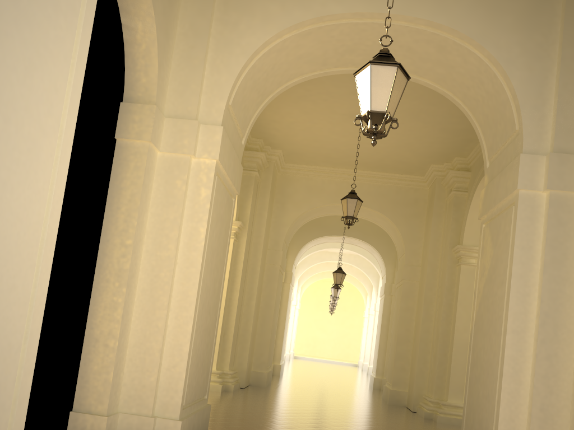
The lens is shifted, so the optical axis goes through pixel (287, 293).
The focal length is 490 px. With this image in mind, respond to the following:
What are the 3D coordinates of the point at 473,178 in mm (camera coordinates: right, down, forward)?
(4563, -2808, 11982)

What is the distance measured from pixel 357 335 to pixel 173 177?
117 ft

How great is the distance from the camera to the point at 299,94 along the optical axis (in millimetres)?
10311

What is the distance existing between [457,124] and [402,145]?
1688mm

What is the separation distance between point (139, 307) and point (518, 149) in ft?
16.1

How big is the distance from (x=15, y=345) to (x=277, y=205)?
40.9ft

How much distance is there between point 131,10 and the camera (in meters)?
5.39

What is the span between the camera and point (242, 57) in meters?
6.11

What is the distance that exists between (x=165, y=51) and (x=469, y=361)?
5.61 m

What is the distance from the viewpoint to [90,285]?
5.51 meters

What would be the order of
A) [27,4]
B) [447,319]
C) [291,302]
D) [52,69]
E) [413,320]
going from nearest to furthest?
1. [27,4]
2. [52,69]
3. [447,319]
4. [413,320]
5. [291,302]

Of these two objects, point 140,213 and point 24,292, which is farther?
point 140,213

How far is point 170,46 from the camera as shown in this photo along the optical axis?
5.97 m

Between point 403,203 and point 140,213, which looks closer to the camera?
point 140,213

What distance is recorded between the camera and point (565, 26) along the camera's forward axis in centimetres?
573

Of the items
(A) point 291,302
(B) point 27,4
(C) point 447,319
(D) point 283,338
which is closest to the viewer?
(B) point 27,4

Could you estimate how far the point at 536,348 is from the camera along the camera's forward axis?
543 cm

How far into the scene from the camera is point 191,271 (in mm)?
5901

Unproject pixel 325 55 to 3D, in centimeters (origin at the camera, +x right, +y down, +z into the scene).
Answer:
(55, -336, 693)

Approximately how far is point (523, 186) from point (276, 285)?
30.5ft

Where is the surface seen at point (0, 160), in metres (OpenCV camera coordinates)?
(-1.32, -0.61, 2.27)

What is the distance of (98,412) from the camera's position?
5.42 m
